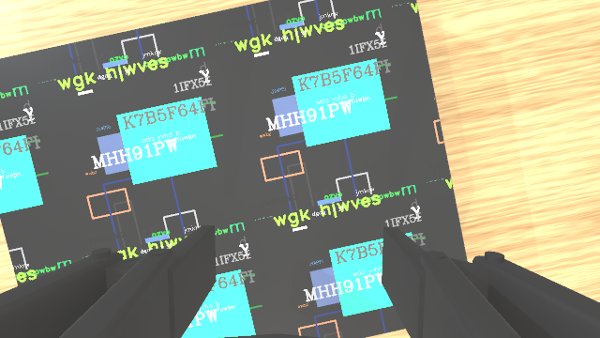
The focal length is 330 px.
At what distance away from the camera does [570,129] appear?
179 millimetres

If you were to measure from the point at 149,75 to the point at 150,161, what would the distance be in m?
0.037

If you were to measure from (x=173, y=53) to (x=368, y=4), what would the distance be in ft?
0.281

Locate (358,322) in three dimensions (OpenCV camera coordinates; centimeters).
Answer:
(2.6, 6.8, 14.7)

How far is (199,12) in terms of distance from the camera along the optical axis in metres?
0.173

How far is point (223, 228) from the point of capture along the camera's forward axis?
0.475 feet

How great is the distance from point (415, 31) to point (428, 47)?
39 millimetres

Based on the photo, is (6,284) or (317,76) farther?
(6,284)

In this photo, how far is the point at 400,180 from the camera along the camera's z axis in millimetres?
145

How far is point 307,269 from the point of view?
0.146 m

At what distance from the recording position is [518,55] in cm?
17.6

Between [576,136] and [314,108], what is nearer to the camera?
[314,108]

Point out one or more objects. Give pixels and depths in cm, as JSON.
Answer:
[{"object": "box", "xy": [238, 156], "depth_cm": 14.3}]

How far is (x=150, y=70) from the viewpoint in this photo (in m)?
0.141

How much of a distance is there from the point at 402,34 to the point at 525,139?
0.095m

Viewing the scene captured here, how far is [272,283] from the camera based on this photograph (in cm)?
14.6

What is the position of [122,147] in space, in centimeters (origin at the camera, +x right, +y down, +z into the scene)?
(-7.6, -0.9, 14.3)
